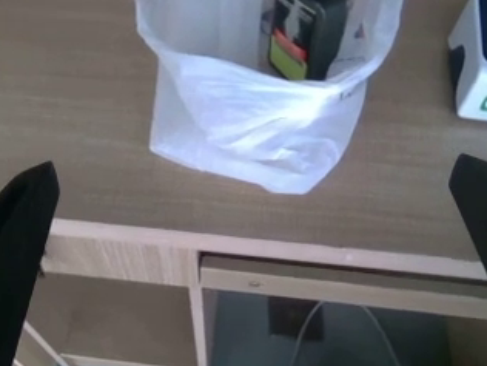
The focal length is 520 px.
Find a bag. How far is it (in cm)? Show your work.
Location: (255, 127)
Opposite edges: (156, 52), (386, 52)
Size in the image = 386 - 156 = 230 px
Physical size ≈ 17.0 cm
Depth = focal length · physical size / size in the image = 520 · 17.0 / 230 = 38.4 cm
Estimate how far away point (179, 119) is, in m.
0.397
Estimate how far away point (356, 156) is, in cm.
43.2
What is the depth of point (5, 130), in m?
0.452
